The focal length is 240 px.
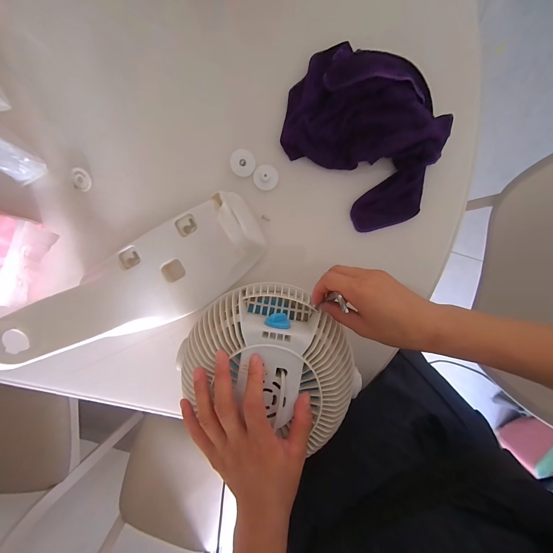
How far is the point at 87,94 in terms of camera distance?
36.5 centimetres

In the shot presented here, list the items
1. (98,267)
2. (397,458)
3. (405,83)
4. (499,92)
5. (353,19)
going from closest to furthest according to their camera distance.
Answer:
(397,458) → (405,83) → (98,267) → (353,19) → (499,92)

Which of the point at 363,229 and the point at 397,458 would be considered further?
the point at 363,229

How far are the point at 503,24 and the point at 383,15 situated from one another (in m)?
1.212

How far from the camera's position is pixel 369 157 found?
0.329 metres

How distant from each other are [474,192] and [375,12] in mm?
1149

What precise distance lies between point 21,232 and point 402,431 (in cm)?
54.9

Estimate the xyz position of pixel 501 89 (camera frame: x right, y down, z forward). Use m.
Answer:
(0.995, -0.828, 1.047)

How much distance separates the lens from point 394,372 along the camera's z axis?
1.235ft

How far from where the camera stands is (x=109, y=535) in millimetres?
743

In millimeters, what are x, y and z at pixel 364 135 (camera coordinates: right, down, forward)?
(118, -190, 317)

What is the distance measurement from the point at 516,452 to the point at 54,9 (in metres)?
1.892

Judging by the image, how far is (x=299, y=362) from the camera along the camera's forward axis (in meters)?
0.245

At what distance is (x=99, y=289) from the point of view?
33.6 cm

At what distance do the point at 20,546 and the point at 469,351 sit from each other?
3.967ft

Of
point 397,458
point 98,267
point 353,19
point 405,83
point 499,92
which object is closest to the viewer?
point 397,458

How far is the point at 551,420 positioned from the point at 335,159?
0.490 meters

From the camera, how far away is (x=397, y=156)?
319 mm

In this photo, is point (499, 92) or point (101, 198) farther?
point (499, 92)

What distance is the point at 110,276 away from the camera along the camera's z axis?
345 millimetres

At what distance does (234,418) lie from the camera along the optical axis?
221 millimetres

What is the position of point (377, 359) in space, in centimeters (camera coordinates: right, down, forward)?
(16.4, 13.5, 38.5)

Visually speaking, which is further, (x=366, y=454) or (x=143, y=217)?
(x=143, y=217)
